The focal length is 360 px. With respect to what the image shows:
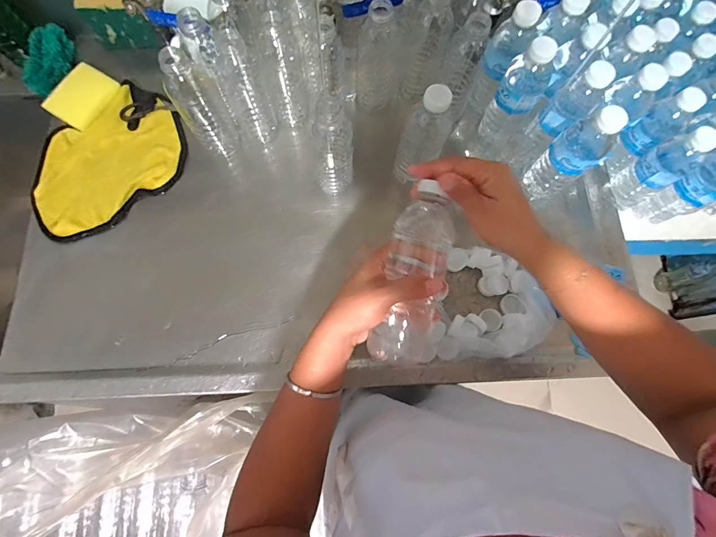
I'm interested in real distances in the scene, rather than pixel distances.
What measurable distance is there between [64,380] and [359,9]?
63.3 cm

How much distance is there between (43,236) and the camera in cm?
53.2

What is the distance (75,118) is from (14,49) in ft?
0.54

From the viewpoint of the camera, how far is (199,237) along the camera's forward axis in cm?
57.6

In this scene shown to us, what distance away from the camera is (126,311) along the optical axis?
0.52m

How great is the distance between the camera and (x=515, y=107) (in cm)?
49.1

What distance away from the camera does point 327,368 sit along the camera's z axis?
1.101ft

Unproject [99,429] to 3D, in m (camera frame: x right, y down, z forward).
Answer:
(-0.360, 0.224, 0.502)

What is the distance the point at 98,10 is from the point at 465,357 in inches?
30.38

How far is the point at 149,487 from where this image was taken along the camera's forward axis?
0.57 m

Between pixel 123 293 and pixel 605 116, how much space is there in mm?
661

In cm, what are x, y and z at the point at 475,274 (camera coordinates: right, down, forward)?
(17.4, 0.9, 53.4)

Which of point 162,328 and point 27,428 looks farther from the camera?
point 27,428

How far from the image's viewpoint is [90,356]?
493mm

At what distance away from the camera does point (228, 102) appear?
0.53 m

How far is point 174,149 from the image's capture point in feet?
1.88

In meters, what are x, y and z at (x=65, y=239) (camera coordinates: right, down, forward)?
(-0.430, -0.043, 0.531)

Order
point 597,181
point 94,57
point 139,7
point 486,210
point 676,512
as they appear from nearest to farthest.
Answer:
1. point 676,512
2. point 486,210
3. point 139,7
4. point 597,181
5. point 94,57

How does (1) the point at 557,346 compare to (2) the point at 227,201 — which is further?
(2) the point at 227,201

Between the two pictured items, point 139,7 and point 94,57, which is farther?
point 94,57

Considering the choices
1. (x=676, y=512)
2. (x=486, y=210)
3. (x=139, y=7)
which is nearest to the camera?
(x=676, y=512)

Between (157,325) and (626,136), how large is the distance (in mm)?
745

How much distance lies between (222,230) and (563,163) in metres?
0.51
